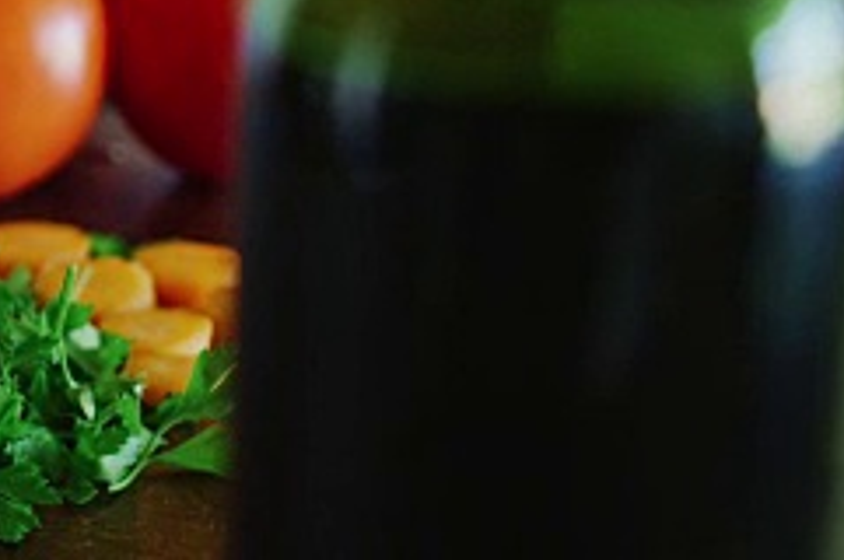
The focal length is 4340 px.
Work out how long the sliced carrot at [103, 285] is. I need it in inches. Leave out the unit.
1.1

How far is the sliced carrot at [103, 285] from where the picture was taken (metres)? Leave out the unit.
1.007

